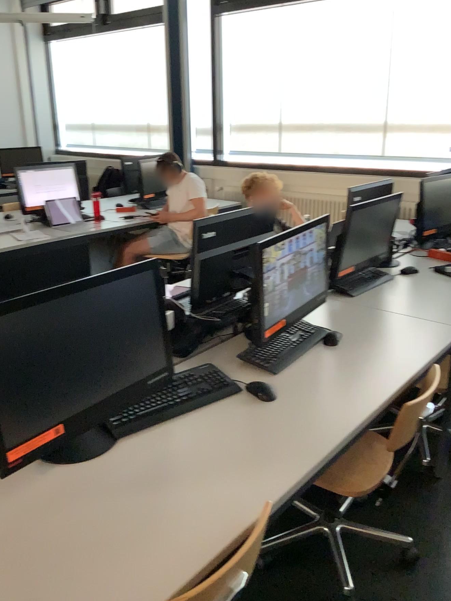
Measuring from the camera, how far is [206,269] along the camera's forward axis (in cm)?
225

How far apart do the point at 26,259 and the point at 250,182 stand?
4.53 feet

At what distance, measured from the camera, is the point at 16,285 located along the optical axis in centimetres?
164

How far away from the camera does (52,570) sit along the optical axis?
109 centimetres

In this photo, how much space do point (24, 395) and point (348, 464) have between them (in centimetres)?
118

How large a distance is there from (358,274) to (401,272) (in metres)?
0.36

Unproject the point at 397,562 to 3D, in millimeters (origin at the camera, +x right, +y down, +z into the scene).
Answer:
(634, 969, 2044)

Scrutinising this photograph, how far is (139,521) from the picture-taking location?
1223 millimetres

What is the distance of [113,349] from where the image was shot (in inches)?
59.4

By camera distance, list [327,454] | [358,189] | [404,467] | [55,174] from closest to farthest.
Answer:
[327,454] → [404,467] → [358,189] → [55,174]

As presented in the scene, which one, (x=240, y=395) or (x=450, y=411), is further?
(x=450, y=411)

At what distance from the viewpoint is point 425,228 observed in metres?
3.65

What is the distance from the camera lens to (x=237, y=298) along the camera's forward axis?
6.56 feet

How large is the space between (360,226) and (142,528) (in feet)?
6.34

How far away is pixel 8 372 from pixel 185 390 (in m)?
0.64

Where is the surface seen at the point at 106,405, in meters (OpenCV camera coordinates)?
(-0.33, 0.30, 1.55)

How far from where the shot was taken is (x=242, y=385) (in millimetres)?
1825

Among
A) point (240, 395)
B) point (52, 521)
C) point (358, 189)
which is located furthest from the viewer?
point (358, 189)

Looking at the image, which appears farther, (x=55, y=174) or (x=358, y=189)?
(x=55, y=174)

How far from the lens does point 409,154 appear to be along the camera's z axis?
4.71m

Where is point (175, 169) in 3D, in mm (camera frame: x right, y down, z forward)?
(-425, -1121, 4662)

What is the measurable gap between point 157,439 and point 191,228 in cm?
101

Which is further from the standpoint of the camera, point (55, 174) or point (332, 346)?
point (55, 174)
